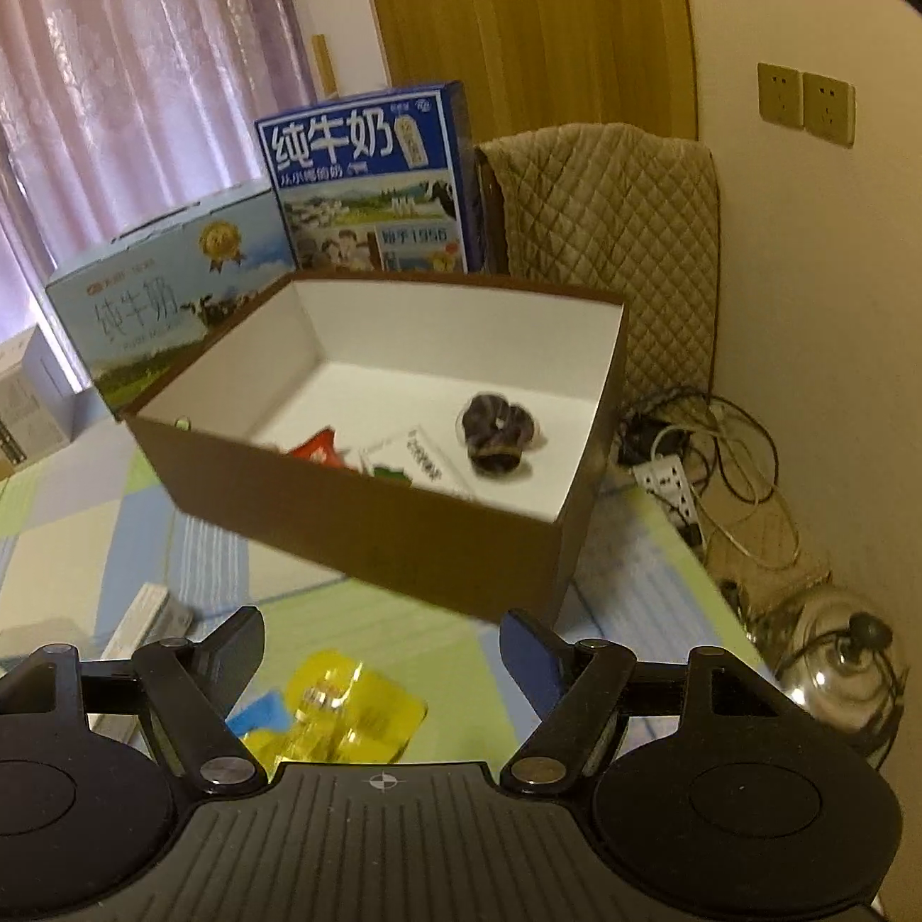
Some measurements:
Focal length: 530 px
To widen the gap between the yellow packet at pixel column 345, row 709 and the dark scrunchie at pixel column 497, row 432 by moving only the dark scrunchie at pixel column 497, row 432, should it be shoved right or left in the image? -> Right
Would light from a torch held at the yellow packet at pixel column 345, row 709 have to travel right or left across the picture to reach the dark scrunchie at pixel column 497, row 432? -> Right
